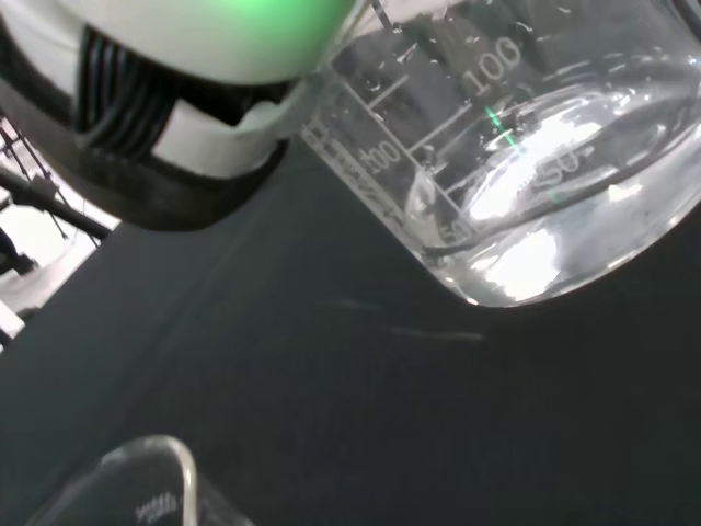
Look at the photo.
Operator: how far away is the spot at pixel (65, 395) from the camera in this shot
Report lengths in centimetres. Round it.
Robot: The camera is 50cm from the spot at pixel (65, 395).
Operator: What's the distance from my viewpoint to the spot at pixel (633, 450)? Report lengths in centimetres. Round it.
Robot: It's roughly 24cm from the lens.
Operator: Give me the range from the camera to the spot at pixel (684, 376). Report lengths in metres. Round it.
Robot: I'd say 0.25m.
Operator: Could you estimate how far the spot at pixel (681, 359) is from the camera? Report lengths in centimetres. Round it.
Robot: Looks like 26cm.
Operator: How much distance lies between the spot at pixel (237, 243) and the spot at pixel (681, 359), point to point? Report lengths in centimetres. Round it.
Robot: I'd say 38cm.
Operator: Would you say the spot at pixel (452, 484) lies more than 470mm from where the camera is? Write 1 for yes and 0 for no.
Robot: 0
